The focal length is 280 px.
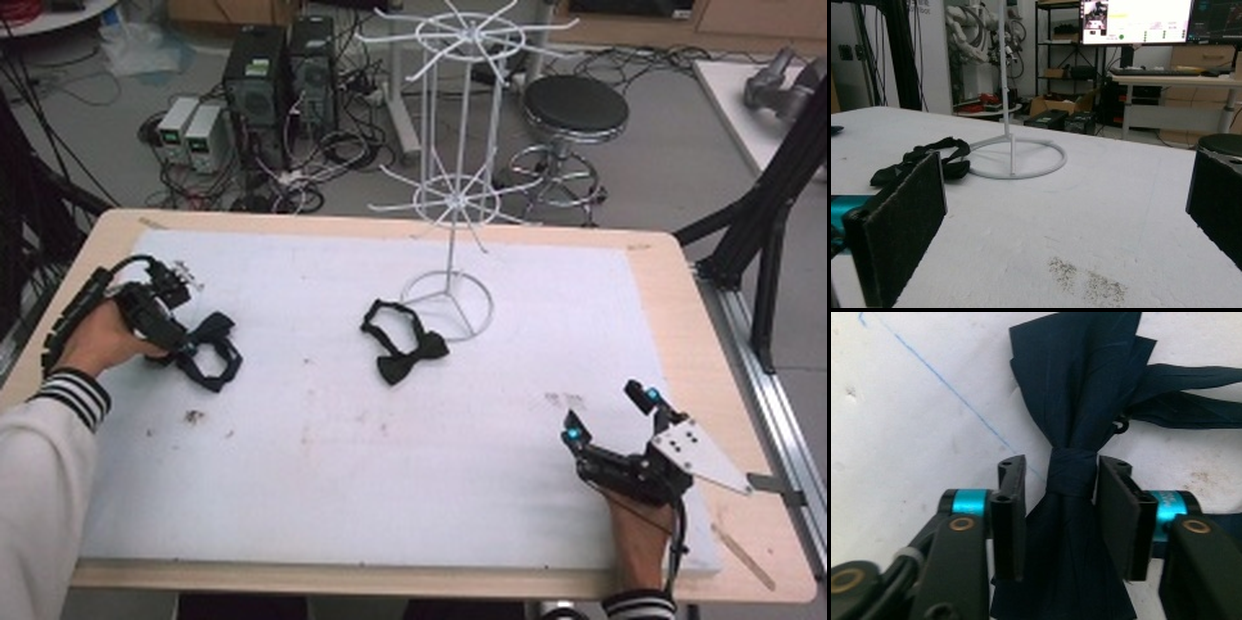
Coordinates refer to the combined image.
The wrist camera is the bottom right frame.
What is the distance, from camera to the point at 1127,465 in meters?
0.09

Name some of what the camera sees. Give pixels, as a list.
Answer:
- dark bow tie (1074, 471)

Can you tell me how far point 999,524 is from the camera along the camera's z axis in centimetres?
6.7

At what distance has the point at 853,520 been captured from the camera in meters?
0.12

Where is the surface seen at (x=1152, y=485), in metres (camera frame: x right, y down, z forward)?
(0.046, 0.008, 0.110)

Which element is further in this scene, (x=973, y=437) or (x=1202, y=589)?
(x=973, y=437)

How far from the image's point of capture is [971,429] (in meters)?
0.12

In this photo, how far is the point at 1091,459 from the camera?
8.6 cm

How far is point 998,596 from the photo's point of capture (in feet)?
0.29

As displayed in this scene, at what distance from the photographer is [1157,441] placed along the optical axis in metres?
0.11

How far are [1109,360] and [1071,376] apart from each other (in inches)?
0.49

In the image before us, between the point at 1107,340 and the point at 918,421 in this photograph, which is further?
the point at 918,421

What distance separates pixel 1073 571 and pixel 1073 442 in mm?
39

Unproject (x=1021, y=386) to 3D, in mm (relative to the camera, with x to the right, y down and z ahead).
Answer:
(-5, -27, 95)

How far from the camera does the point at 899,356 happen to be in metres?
0.12

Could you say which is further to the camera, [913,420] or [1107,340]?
[913,420]

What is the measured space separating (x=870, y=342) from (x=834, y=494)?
7.0 centimetres
